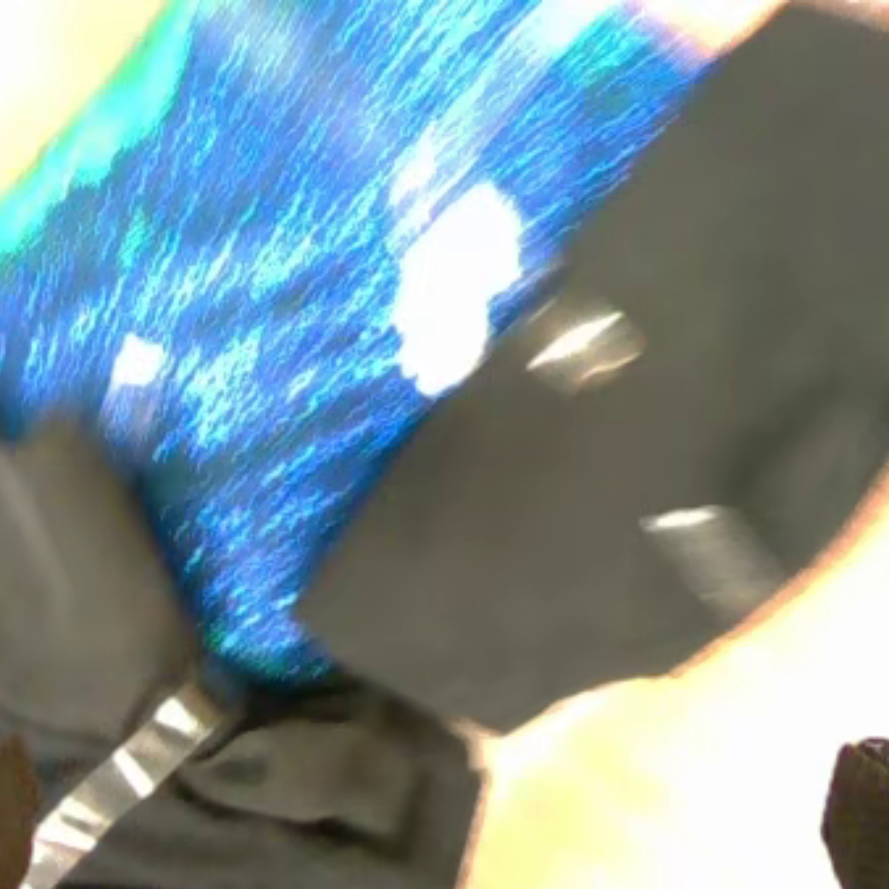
the black cloth @ (498,595) camera distance (cm) = 20.7
L/R of the black cloth @ (498,595) w.r.t. gripper = right
